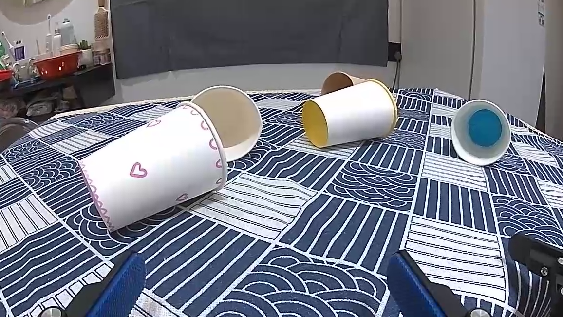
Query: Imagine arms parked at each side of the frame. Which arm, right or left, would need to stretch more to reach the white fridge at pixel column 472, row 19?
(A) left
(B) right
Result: (A)
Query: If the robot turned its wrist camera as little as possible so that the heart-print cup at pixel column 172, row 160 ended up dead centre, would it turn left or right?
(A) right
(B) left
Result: (B)
